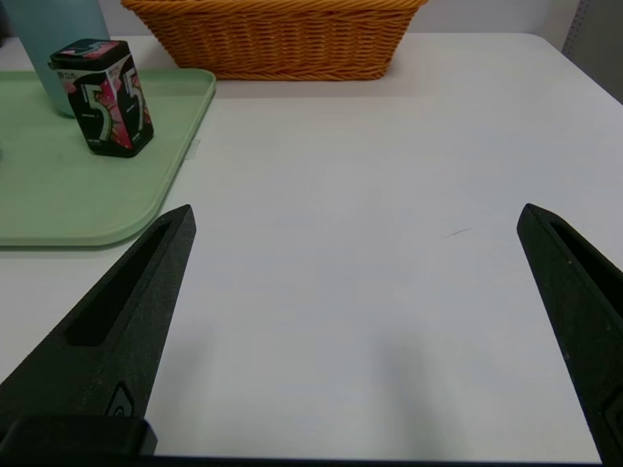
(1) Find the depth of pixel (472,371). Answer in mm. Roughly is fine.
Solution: 193 mm
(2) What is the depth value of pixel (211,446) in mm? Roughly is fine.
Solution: 172 mm
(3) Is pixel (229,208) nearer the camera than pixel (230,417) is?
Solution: nope
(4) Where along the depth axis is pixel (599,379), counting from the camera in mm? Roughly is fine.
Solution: 79 mm
